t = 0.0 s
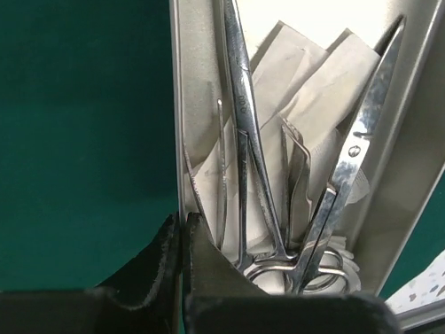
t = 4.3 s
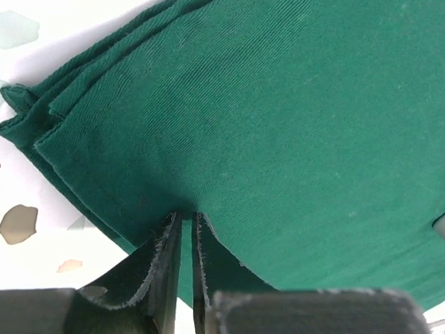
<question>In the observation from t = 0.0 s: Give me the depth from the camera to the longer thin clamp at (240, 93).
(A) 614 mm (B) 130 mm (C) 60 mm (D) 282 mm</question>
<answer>B</answer>
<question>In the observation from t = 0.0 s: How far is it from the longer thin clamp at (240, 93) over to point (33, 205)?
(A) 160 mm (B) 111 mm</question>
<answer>A</answer>
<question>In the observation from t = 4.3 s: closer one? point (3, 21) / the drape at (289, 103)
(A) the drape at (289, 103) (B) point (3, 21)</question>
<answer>B</answer>
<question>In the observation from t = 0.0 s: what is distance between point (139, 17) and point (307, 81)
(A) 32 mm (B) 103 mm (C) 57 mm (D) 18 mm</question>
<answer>B</answer>
